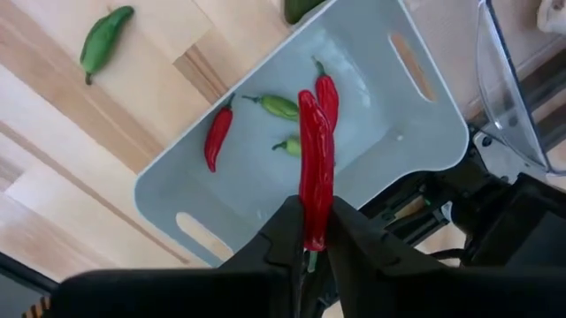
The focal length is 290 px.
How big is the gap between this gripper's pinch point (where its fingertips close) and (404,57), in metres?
0.131

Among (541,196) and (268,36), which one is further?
(268,36)

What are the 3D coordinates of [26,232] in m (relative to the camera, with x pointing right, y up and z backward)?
(-0.228, -0.062, -0.249)

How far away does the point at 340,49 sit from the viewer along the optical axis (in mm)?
233

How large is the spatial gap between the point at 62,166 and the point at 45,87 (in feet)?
0.210

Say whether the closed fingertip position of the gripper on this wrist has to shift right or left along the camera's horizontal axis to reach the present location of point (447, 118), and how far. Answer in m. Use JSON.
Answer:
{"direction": "right", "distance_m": 0.098}

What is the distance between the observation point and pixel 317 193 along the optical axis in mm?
98

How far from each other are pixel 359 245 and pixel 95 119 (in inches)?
9.24

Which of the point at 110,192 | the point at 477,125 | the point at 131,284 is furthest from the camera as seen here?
the point at 477,125

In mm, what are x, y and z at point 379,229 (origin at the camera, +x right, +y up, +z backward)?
(25, -18, -77)

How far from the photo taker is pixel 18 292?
0.266 meters

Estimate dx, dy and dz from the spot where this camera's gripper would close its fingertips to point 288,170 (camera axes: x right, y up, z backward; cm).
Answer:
(-0.8, 1.0, -15.8)

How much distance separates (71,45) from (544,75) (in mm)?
403

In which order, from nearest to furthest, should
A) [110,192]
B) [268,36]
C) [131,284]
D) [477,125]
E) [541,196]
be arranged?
1. [131,284]
2. [541,196]
3. [268,36]
4. [110,192]
5. [477,125]

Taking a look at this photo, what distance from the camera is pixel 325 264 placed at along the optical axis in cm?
26.0

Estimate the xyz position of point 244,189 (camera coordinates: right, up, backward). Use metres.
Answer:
(-0.039, -0.026, -0.266)

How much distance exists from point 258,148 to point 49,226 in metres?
0.197

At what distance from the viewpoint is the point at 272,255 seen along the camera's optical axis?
2.47 inches

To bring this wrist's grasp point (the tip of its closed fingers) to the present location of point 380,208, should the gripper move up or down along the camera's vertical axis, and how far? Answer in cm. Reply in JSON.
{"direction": "down", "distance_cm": 2.4}

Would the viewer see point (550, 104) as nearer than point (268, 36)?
No

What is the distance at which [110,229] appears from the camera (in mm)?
263

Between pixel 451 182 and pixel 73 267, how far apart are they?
0.352 m

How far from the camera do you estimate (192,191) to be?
0.238 meters

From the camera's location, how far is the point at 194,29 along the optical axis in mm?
211

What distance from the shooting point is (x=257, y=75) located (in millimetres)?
229

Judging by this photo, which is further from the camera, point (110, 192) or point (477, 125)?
point (477, 125)

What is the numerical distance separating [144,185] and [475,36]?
290 millimetres
